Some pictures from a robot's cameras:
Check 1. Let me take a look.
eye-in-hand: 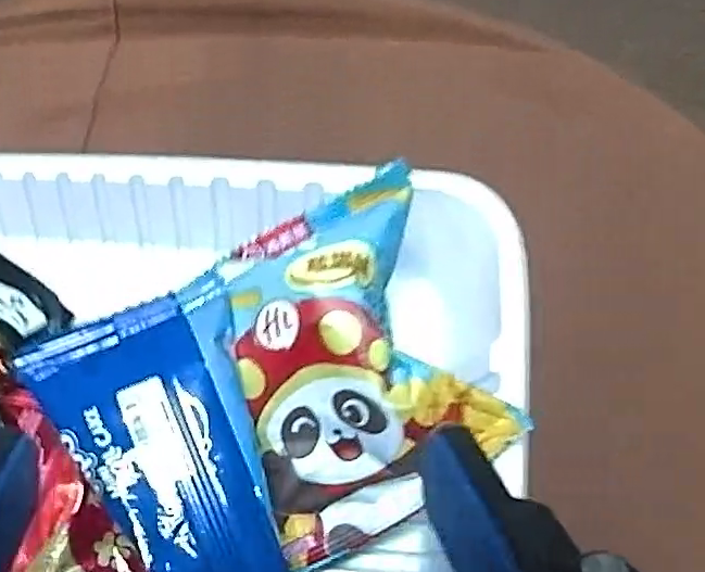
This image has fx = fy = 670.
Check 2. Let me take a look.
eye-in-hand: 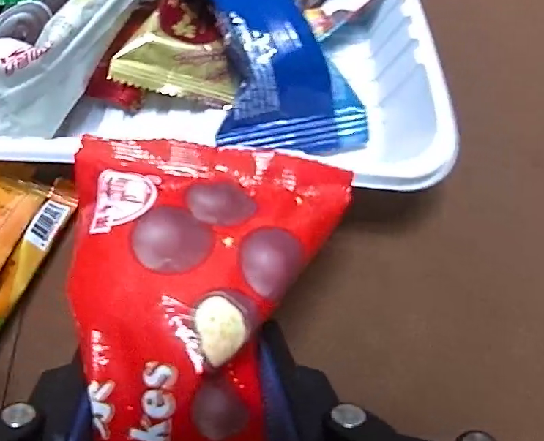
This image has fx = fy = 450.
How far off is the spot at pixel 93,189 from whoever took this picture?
10.3 centimetres
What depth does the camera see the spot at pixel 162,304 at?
9.0 centimetres
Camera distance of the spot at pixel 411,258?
15.1 centimetres
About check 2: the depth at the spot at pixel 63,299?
14.4 centimetres
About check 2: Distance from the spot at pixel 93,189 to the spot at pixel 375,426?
8.3 centimetres
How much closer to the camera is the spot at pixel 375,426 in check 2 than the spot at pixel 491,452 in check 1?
6.9 centimetres
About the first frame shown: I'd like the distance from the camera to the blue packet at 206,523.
13.3 centimetres
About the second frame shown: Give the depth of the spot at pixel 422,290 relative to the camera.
14.6 centimetres
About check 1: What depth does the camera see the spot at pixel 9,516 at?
8.2 centimetres
